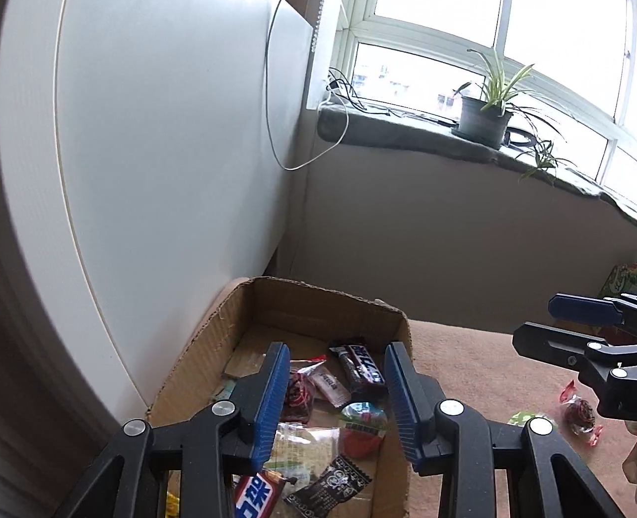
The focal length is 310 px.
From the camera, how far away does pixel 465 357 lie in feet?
1.052

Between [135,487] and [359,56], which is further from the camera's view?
[359,56]

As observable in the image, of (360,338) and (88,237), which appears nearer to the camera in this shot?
(88,237)

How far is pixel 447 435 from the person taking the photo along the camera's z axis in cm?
6.7

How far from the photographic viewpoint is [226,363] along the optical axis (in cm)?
27.3

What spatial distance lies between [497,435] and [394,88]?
1.506m

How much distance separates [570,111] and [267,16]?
1.647 metres

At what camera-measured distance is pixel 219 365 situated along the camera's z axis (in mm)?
261

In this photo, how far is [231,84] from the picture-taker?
0.946 ft

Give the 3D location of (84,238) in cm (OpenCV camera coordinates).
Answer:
(-13.8, -1.3, 14.0)

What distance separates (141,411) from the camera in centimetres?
20.4

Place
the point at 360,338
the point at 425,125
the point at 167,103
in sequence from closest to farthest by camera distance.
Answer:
1. the point at 167,103
2. the point at 360,338
3. the point at 425,125

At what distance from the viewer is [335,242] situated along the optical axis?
2.660 feet

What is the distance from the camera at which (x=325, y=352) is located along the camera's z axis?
30.9 centimetres

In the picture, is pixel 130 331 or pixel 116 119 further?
pixel 130 331

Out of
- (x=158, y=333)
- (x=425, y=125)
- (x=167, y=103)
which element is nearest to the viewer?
(x=167, y=103)

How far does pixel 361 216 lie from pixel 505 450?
2.382 feet

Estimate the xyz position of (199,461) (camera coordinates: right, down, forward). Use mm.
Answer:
(-29, 46, 56)

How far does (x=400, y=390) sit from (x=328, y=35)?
0.888m

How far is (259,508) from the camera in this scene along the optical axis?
0.125 metres

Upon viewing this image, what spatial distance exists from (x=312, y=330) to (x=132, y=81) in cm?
28.3

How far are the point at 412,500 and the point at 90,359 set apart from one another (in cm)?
25.7

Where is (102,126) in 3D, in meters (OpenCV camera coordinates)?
(-0.127, -0.078, 0.133)
